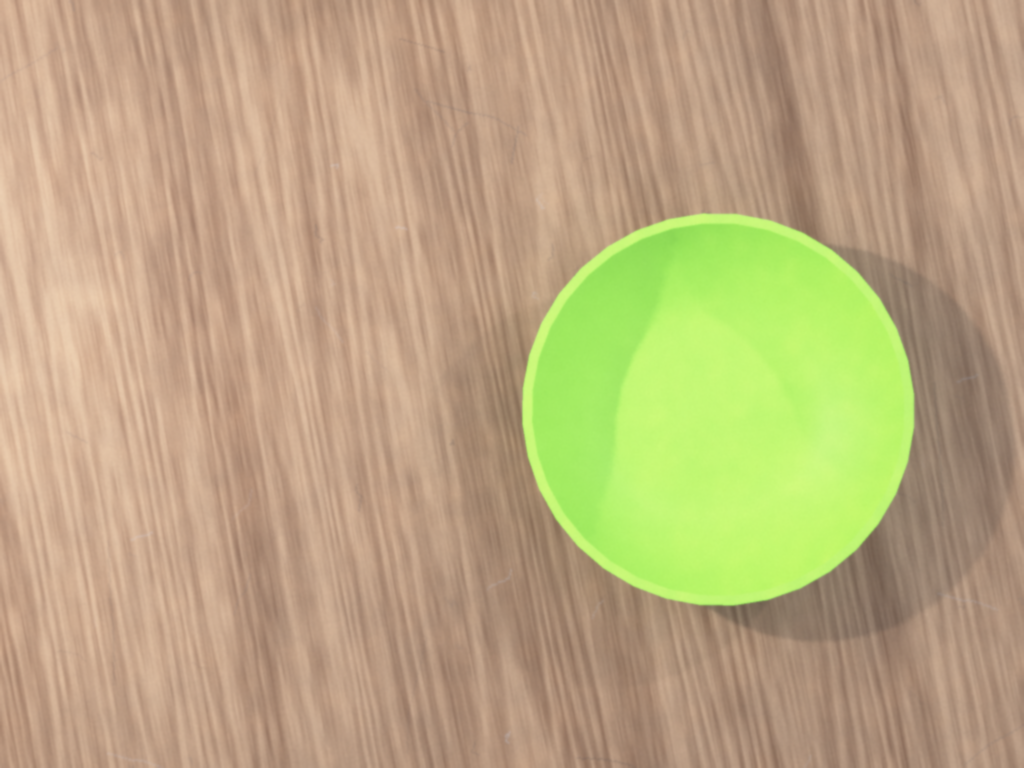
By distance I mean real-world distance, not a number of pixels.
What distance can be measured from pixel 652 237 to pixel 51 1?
0.744ft

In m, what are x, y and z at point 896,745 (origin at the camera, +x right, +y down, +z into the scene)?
(0.132, 0.124, 0.473)

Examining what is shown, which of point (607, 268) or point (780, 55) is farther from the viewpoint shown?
point (780, 55)

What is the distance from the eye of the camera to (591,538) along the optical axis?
17.63 inches

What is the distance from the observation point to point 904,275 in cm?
47.8

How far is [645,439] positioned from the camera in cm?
47.2

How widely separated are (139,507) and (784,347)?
0.753 feet

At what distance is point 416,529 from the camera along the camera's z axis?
0.475 metres

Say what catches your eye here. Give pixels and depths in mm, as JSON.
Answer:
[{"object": "bowl", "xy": [718, 409], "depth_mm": 473}]

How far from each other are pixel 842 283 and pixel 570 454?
106 millimetres

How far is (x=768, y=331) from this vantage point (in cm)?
47.3

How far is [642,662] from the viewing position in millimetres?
473

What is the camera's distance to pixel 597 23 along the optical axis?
1.579 feet

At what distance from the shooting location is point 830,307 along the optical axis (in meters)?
0.460

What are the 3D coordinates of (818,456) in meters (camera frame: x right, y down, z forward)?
(0.105, 0.025, 0.469)

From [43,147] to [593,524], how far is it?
9.11 inches
